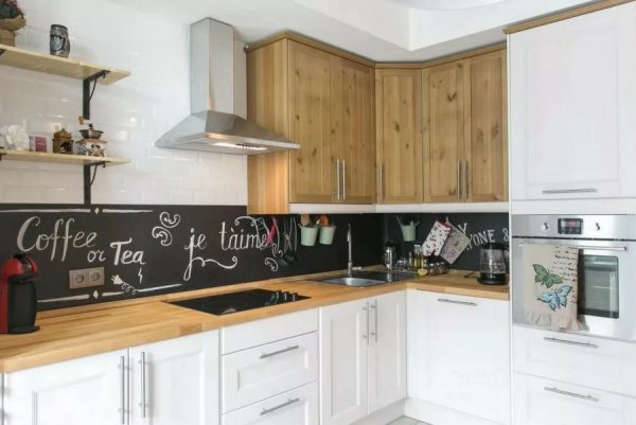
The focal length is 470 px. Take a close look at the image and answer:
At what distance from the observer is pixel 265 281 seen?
2934 millimetres

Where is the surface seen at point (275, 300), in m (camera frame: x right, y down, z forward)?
(-0.22, 0.45, 2.37)

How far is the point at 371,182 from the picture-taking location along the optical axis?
324 centimetres

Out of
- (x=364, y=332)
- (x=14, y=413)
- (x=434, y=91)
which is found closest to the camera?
(x=14, y=413)

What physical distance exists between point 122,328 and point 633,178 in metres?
2.36

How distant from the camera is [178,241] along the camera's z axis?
251cm

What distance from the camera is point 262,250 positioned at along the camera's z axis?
115 inches

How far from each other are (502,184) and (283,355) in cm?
167

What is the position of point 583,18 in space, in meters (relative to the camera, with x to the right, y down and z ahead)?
(1.34, -0.98, 2.36)

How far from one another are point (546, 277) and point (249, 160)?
178 cm

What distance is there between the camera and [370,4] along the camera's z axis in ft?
8.96

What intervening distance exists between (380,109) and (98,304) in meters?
2.17

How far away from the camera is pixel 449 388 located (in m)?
2.87

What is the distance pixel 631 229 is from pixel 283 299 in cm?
170

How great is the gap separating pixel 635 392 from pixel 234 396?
1.85 m

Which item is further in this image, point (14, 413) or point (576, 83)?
point (576, 83)

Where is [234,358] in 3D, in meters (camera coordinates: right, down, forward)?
(-0.36, 0.64, 2.05)

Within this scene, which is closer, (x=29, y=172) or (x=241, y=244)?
(x=29, y=172)

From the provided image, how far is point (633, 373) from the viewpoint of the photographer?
2.20 m

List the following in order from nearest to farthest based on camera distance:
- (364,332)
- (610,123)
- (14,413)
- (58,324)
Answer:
(14,413), (58,324), (610,123), (364,332)

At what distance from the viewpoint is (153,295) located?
240 centimetres

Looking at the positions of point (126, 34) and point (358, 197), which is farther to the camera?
point (358, 197)

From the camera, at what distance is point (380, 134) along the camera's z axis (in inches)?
130
